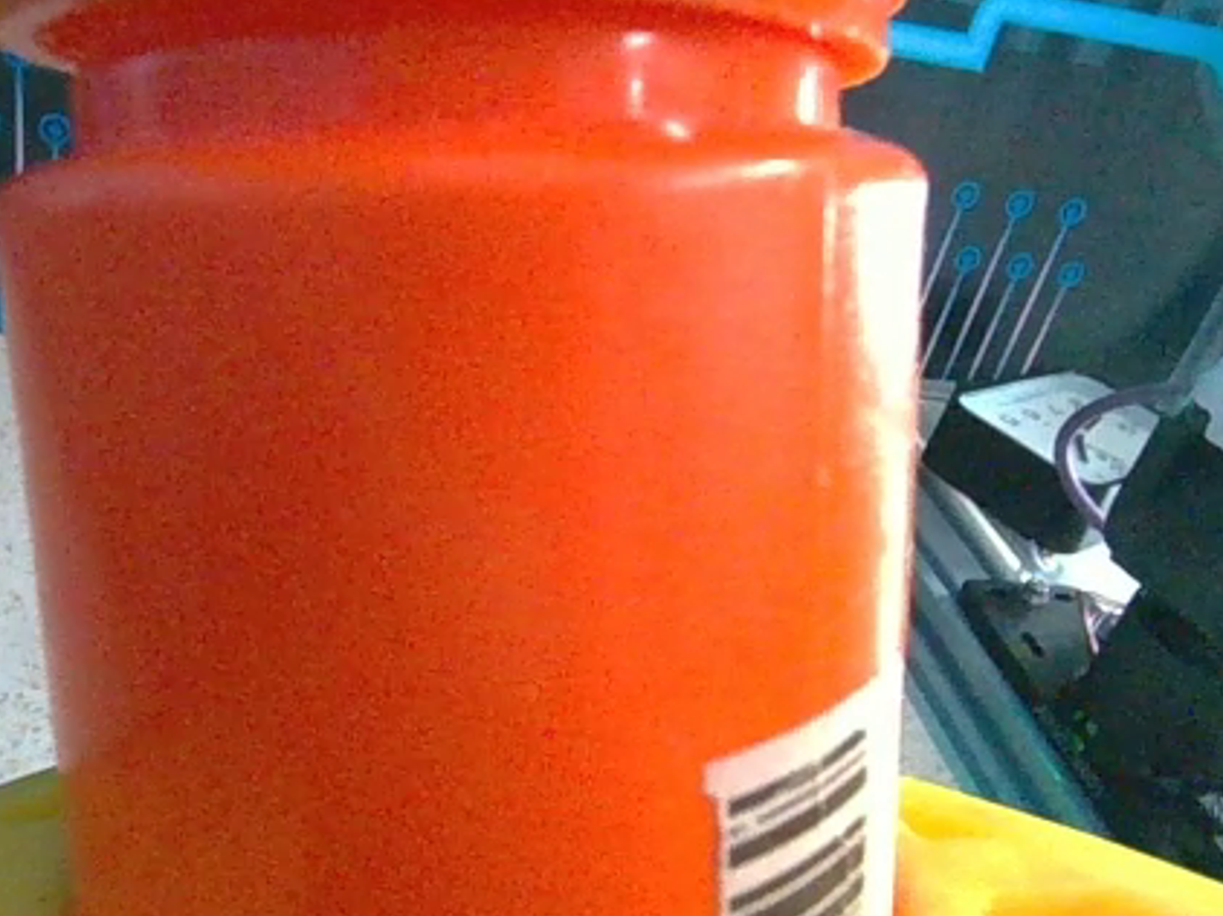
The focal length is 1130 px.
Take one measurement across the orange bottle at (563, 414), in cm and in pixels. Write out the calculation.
Actual size ≈ 4.7 cm
Edge pixels: (21, 414), (911, 414)
Apparent size = 911 - 21 = 890 px
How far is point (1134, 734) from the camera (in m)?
0.431
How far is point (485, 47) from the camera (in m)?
0.051
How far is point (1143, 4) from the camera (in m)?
0.620
